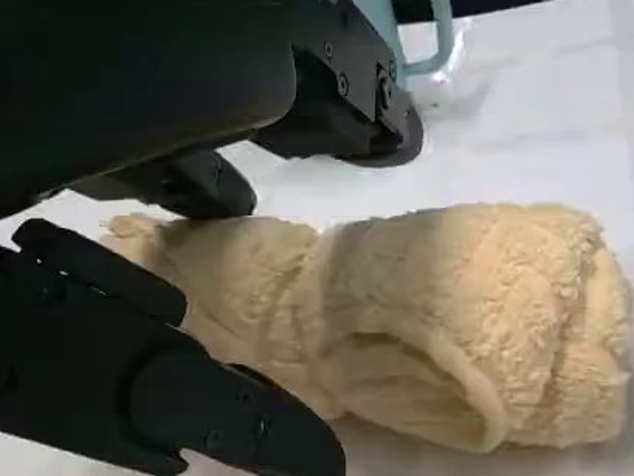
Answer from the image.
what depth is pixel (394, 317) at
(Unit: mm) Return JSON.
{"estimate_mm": 134}
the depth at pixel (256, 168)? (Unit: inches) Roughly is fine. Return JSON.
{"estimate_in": 14}
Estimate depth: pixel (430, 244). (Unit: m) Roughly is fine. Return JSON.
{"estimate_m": 0.14}
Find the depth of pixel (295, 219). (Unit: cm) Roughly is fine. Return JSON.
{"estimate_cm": 30}
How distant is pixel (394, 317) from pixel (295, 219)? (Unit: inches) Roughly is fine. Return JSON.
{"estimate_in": 7}
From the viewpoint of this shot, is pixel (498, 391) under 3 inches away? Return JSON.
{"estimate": false}
